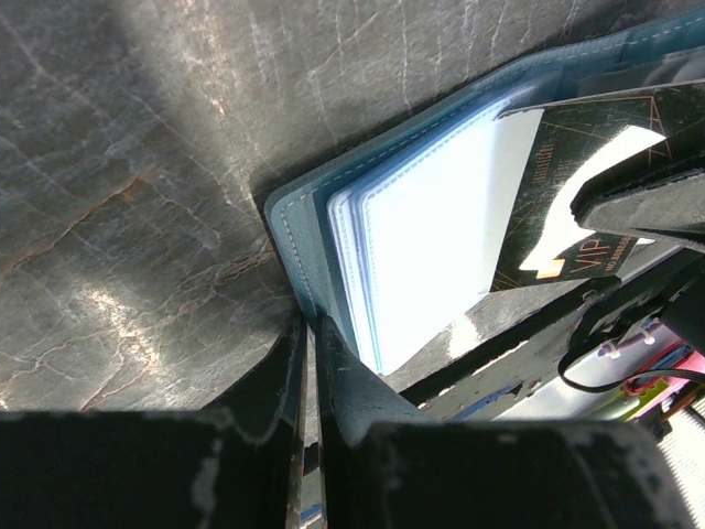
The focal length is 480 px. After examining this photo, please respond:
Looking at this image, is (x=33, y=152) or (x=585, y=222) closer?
(x=33, y=152)

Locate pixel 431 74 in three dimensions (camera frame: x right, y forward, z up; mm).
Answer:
(18, 109, 43)

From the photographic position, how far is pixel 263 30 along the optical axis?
0.08 metres

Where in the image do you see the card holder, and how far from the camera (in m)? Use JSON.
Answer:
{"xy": [300, 236], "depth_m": 0.118}

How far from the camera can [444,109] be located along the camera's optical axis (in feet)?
0.38

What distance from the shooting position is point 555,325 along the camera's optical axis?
0.30 m

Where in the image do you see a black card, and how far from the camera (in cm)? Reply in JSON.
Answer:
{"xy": [564, 149], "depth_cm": 13.6}

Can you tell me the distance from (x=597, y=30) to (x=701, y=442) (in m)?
3.85

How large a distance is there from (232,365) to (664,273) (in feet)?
1.01

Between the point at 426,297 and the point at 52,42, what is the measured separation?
0.396ft

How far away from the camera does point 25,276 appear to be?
0.286 feet

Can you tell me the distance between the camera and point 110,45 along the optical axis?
0.229 ft

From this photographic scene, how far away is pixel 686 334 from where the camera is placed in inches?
13.77

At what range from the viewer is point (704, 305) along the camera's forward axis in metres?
0.34

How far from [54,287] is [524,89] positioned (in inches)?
4.65

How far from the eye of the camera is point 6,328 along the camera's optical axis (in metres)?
0.09

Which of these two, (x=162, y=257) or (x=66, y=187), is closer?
(x=66, y=187)

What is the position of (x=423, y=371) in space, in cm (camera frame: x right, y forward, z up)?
(3.5, 24.0, -5.3)
